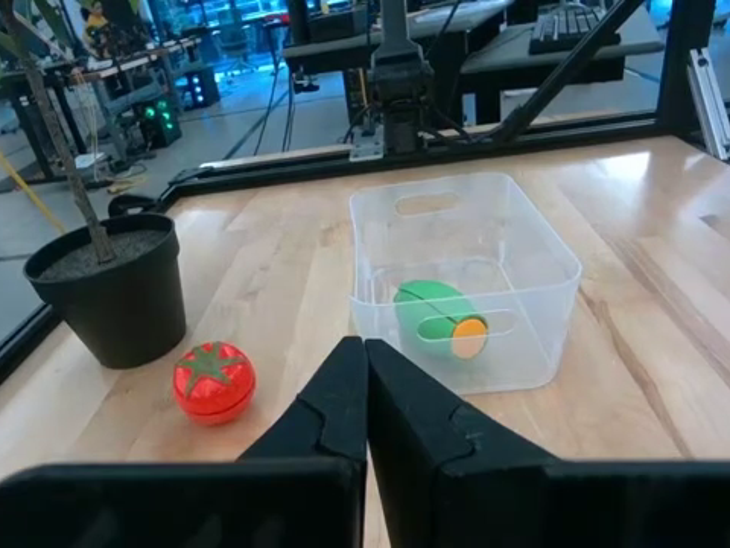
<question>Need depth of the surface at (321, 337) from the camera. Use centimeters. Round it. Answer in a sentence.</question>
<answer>The surface at (321, 337) has a depth from the camera of 40 cm.</answer>
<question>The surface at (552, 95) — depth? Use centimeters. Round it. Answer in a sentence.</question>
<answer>Relative to the camera, the surface at (552, 95) sits at a depth of 69 cm.</answer>
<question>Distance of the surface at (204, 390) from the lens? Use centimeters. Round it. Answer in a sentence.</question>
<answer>From the viewpoint of this photo, the surface at (204, 390) is 31 cm away.</answer>
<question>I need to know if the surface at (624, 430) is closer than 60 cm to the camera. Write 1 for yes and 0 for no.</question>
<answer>1</answer>
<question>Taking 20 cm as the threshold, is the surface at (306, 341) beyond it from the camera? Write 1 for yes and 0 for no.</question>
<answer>1</answer>
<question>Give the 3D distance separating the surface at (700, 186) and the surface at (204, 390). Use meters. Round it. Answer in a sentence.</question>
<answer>The segment joining the surface at (700, 186) and the surface at (204, 390) has a length of 0.55 m.</answer>
